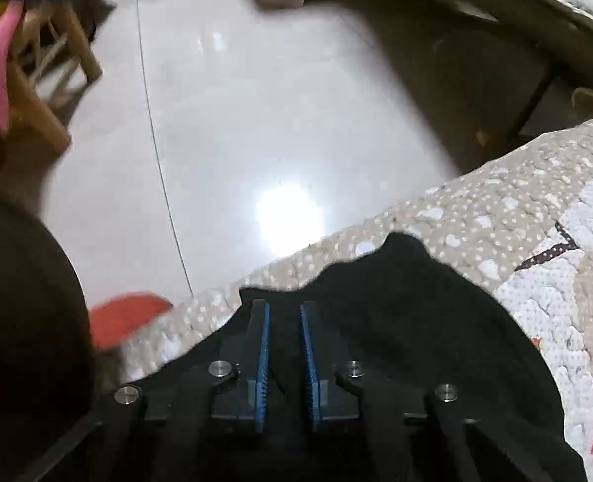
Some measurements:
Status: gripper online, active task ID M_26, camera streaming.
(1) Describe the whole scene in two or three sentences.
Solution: A dark gripper with blue-lined jaws is over black fabric lying on a quilted, patterned cover. Beyond the cover is a shiny pale tiled floor with a bright light reflected in it. Wooden furniture legs are at the top left, and part of a red object shows at the lower left.
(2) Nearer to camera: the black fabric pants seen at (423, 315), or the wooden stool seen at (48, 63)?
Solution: the black fabric pants
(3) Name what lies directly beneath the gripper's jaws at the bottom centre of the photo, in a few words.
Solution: A piece of black fabric
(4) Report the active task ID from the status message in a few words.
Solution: M_26
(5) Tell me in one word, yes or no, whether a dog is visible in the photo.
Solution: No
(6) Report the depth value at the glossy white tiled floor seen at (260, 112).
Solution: 23.4in
